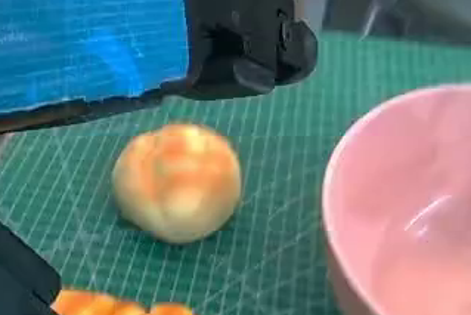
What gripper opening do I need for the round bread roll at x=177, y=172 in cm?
roughly 7.7 cm
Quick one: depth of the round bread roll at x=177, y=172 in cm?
Estimated at 33.5 cm.
